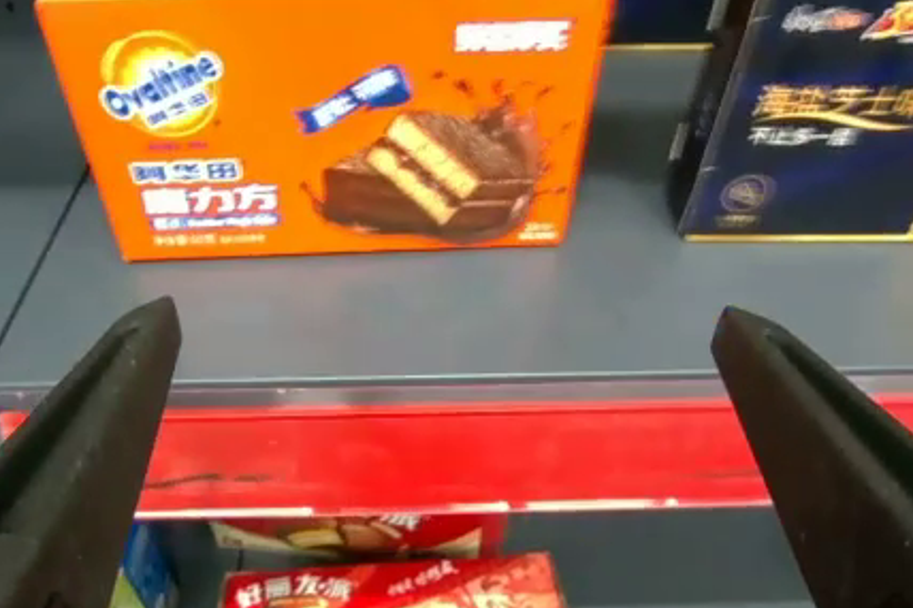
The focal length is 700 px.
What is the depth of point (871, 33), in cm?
22.4
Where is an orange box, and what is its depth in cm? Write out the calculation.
Location: (331, 107)
Edge pixels: (71, 110), (587, 110)
Size in the image = 587 − 71 = 516 px
Real size ≈ 17.1 cm
Depth = focal length × real size / size in the image = 700 × 17.1 / 516 = 23.2 cm
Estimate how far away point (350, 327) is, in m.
0.250
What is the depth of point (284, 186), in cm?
25.3
